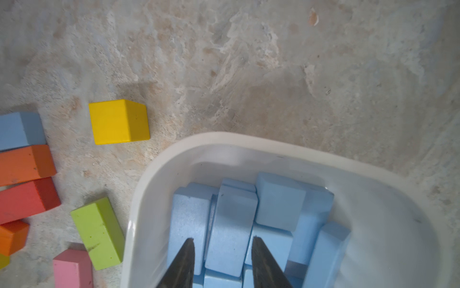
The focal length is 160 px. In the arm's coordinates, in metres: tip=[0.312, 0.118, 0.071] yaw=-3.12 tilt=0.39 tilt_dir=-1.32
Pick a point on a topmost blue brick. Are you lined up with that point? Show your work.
Topmost blue brick: at (231, 219)
Going straight down, the gripper lands at: (227, 220)
Offset right in the image ≈ 0.002 m
Offset up in the image ≈ 0.001 m
Image right, in the arm's axes = (cos(yaw), sin(yaw)) = (cos(-3.12), sin(-3.12)) = (-1.000, -0.022)
Image up, in the arm's axes = (-sin(yaw), cos(yaw)) = (0.022, -1.000)
Move = offset right × image right + offset up × image up = 0.002 × (-1.000, -0.022) + 0.001 × (0.022, -1.000) = (-0.002, -0.001) m
Target = tip + move = (0.312, 0.118) + (-0.002, -0.001) = (0.310, 0.117) m
Distance to move = √((-0.002)² + (-0.001)²) = 0.002 m
Lined up (within 0.02 m)? 0.002 < 0.02, so yes
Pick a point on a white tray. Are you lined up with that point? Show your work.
White tray: at (154, 174)
Going straight down, the gripper lands at: (227, 220)
Offset right in the image ≈ -0.037 m
Offset up in the image ≈ 0.041 m
Image right, in the arm's axes = (cos(yaw), sin(yaw)) = (cos(-3.12), sin(-3.12)) = (-1.000, -0.022)
Image up, in the arm's axes = (-sin(yaw), cos(yaw)) = (0.022, -1.000)
Move = offset right × image right + offset up × image up = -0.037 × (-1.000, -0.022) + 0.041 × (0.022, -1.000) = (0.038, -0.040) m
Target = tip + move = (0.312, 0.118) + (0.038, -0.040) = (0.350, 0.078) m
Distance to move = √(0.038² + (-0.040)²) = 0.055 m
Lined up (within 0.02 m)? 0.055 ≥ 0.02, so no
